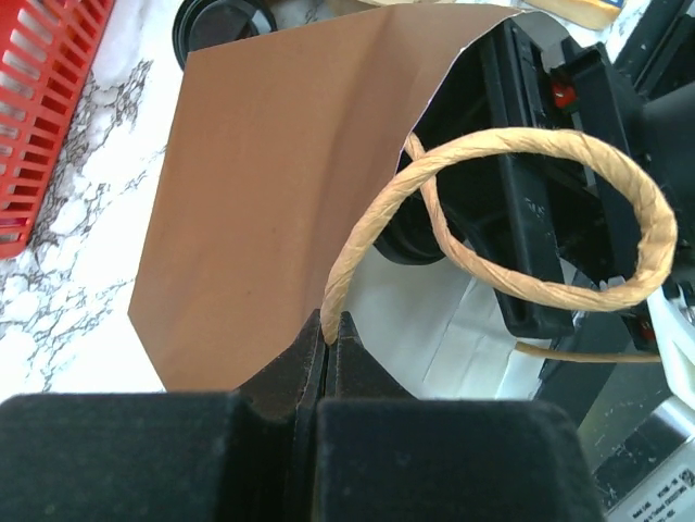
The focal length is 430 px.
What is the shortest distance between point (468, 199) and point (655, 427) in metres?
0.086

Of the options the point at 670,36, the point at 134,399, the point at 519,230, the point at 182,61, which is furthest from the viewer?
the point at 670,36

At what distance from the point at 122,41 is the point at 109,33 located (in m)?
0.014

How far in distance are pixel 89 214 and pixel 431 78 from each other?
0.376m

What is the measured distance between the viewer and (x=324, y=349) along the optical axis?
0.353ft

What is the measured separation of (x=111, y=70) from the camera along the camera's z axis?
1.286 feet

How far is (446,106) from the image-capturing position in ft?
0.538

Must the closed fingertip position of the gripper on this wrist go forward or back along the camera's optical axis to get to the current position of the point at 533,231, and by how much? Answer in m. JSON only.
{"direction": "back", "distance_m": 0.026}

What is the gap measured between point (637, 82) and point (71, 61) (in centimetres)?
52.7

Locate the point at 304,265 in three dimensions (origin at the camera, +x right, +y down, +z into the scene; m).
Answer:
(-0.017, 0.000, 0.163)

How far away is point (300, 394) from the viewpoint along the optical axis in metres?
0.078

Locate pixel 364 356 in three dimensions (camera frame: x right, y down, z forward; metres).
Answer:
(0.003, 0.021, 0.101)

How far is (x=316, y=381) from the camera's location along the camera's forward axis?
87 millimetres

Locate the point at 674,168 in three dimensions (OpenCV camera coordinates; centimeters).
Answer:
(9.5, -2.9, 12.3)

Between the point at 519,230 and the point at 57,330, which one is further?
the point at 57,330

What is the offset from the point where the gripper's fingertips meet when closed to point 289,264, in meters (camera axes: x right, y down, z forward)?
(-0.018, -0.019, 0.021)

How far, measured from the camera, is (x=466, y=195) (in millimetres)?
152

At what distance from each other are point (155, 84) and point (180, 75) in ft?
0.081

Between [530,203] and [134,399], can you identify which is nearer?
[134,399]

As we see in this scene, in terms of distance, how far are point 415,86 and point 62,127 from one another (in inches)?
14.53

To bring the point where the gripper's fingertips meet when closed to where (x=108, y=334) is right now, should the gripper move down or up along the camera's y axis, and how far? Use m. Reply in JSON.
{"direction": "down", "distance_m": 0.046}

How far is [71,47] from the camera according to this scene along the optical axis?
1.125 feet

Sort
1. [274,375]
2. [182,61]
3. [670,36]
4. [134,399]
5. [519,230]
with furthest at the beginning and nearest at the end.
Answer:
[670,36], [182,61], [519,230], [274,375], [134,399]

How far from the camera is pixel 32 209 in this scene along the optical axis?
37.3 centimetres

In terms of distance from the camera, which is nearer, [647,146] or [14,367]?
[647,146]

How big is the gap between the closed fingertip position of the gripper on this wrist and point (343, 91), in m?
0.086

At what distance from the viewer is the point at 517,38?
136mm
